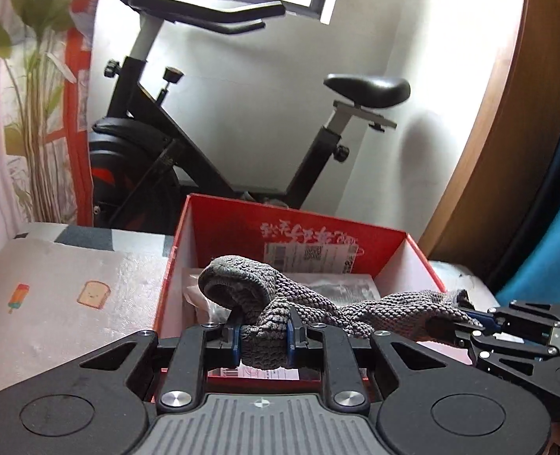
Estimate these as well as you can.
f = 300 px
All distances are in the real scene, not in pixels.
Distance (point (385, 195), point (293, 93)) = 49 cm
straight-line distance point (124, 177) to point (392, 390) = 87 cm
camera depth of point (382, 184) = 96 cm
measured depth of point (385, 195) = 94 cm
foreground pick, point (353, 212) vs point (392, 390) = Point (392, 390)
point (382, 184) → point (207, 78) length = 71 cm
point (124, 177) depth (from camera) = 76 cm
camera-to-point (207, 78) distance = 92 cm
